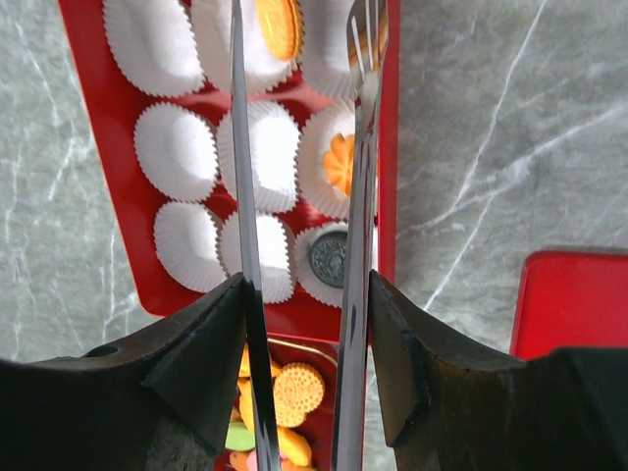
If the camera were focused on the round golden cookie at (x=299, y=385), would switching to the orange flower cookie at (x=280, y=29) mean focusing nearer? yes
If a second camera were placed far out along the first camera's view direction, facing back at it, which object would it see as more distant, the orange flower cookie at (x=280, y=29) or the round golden cookie at (x=299, y=385)? the orange flower cookie
Should a person facing the camera turn right to look at the tray at (x=114, y=102)? yes
